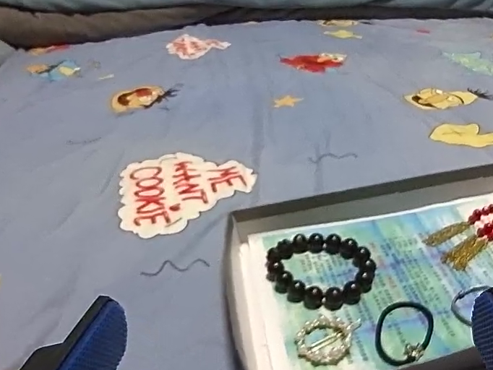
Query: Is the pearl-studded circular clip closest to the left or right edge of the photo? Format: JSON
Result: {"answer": "right"}
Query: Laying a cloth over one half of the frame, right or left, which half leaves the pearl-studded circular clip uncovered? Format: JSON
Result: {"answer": "left"}
